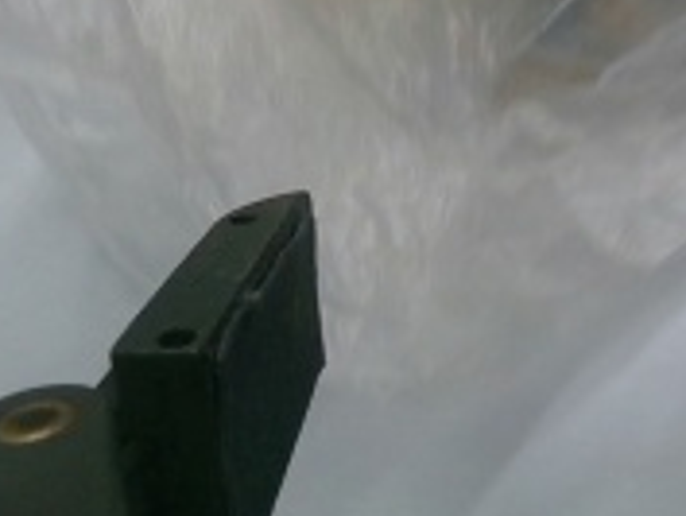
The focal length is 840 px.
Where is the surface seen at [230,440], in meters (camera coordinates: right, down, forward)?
(-0.009, 0.015, 0.074)

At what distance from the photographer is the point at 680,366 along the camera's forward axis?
0.734 ft

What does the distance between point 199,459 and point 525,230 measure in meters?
0.185

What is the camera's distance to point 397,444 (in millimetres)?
208

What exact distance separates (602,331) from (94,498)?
0.622 feet

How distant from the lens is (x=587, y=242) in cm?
24.5

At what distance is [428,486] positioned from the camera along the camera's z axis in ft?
0.659

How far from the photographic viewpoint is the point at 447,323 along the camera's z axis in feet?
0.750

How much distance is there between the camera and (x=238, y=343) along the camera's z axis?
76 mm

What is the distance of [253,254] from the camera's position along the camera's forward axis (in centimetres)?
8.7

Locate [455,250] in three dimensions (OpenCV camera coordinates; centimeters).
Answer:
(3.2, -0.2, 23.7)

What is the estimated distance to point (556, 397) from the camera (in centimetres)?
21.7

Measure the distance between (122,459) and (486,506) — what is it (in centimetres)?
14.4

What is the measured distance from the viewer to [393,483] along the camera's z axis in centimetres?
20.1

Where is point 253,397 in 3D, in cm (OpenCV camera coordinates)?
(-0.8, 1.3, 8.0)
